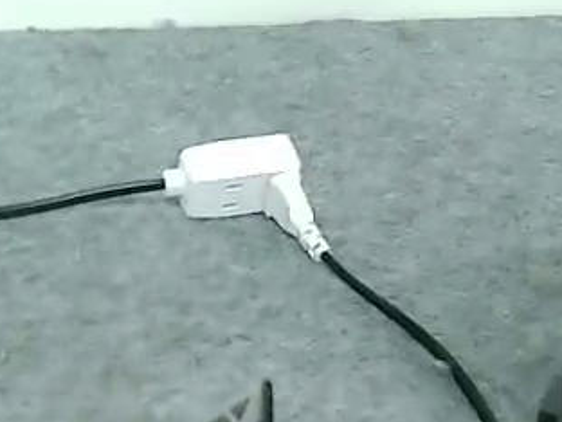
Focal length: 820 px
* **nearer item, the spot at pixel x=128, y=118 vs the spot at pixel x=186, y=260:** The spot at pixel x=186, y=260
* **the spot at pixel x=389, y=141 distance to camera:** 34.3 centimeters
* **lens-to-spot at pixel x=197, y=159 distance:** 28.7 centimeters
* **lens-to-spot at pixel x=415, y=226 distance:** 30.6 centimeters
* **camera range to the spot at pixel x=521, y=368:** 27.1 centimeters
